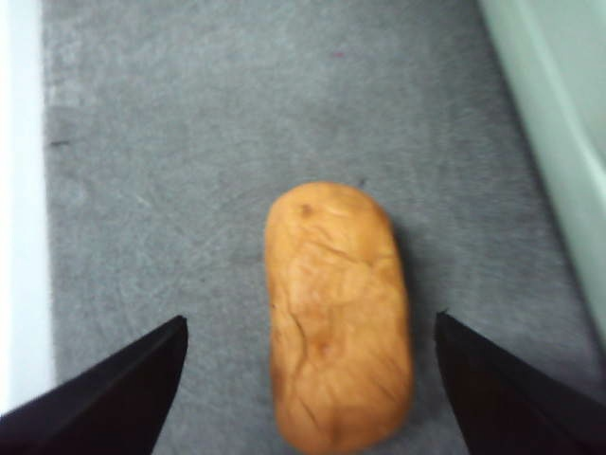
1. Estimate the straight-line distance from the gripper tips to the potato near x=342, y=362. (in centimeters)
approx. 1.8 cm
